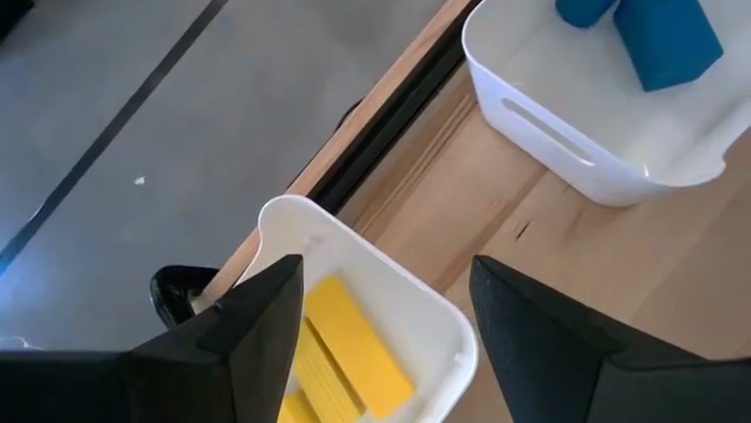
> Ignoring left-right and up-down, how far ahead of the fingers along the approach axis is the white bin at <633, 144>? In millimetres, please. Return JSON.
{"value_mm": 153}
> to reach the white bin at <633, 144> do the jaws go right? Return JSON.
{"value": true}
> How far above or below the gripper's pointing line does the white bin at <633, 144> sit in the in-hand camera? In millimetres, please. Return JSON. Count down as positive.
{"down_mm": -6}
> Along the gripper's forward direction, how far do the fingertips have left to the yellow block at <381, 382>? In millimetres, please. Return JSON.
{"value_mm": 99}
